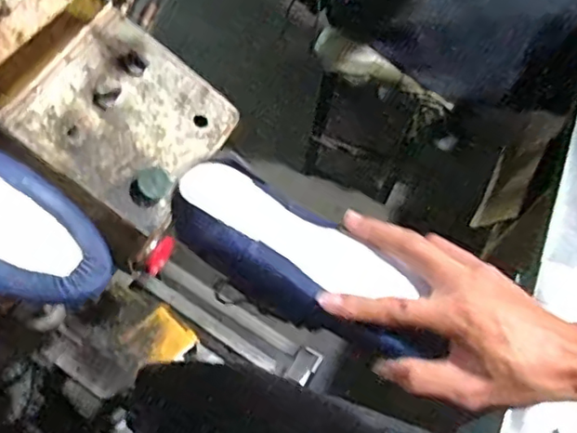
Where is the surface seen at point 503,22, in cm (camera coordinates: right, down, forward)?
(45.2, -40.9, 127.7)

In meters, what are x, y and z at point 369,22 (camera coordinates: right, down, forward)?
(0.182, -0.437, 1.346)

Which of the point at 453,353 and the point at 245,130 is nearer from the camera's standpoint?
the point at 453,353

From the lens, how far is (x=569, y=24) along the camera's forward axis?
1.24 meters

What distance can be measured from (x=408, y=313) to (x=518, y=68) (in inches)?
44.29

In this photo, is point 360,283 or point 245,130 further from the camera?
point 245,130

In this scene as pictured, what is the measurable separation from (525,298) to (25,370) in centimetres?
49.8

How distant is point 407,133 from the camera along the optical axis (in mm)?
1526

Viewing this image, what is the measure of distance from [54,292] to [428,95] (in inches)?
40.67

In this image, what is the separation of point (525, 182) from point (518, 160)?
66mm

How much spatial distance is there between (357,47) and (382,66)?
66 millimetres

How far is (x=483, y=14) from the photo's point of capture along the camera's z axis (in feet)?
4.17

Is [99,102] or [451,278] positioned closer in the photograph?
[451,278]

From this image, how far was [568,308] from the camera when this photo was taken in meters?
0.83

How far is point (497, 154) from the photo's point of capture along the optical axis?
4.917 feet

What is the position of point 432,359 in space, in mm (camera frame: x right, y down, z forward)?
(96, 95, 400)

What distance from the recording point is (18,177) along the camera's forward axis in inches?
15.61

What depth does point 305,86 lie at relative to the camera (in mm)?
1515

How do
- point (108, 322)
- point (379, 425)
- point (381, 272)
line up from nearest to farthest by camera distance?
1. point (381, 272)
2. point (379, 425)
3. point (108, 322)

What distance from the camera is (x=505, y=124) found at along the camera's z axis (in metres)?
1.45

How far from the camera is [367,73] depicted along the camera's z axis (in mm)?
1269

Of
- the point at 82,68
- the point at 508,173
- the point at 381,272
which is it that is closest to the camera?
the point at 381,272

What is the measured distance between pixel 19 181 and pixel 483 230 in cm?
140.5
